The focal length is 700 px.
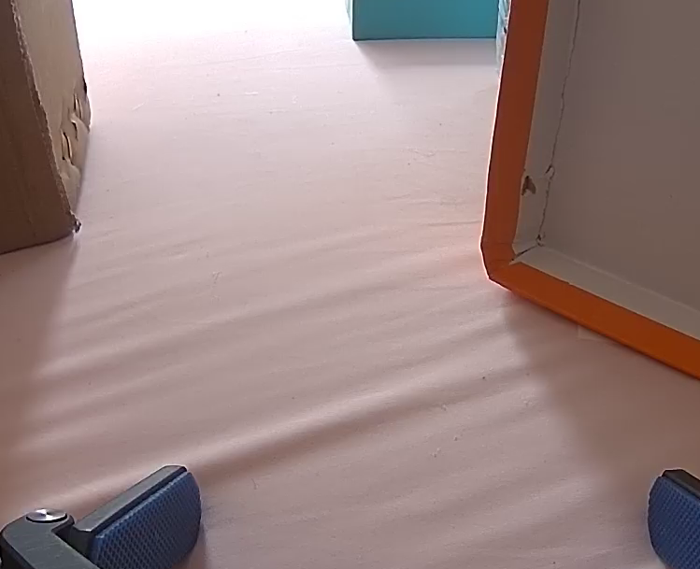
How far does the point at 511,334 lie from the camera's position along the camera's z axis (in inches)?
8.49

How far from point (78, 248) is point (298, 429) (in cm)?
13.7

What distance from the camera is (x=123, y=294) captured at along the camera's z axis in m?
0.24

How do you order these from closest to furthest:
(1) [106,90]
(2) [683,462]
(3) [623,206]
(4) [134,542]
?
(4) [134,542] → (2) [683,462] → (3) [623,206] → (1) [106,90]

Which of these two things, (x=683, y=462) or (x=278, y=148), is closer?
(x=683, y=462)

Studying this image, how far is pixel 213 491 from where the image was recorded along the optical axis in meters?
0.17

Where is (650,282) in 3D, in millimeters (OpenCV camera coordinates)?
(98, -1, 214)

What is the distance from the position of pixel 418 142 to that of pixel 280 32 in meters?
0.23

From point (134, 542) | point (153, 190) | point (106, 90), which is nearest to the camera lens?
point (134, 542)

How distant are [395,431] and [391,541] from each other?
0.04m

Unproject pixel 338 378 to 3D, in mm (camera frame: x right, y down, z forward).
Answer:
(-3, 28, 204)

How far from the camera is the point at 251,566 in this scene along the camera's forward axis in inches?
6.02

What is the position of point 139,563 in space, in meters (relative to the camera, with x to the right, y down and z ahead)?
(-0.038, 0.048, 0.111)

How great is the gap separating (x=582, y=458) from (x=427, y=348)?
0.199ft

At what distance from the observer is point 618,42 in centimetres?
19.4

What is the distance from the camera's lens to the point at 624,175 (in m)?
0.21

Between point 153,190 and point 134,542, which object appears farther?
point 153,190

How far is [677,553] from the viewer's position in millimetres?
115

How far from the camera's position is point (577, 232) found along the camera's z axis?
22.6cm

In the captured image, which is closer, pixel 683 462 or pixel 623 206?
pixel 683 462

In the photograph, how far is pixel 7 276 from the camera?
0.26 metres

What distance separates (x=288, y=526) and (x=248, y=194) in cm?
17.0

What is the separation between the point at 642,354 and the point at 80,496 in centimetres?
17.1
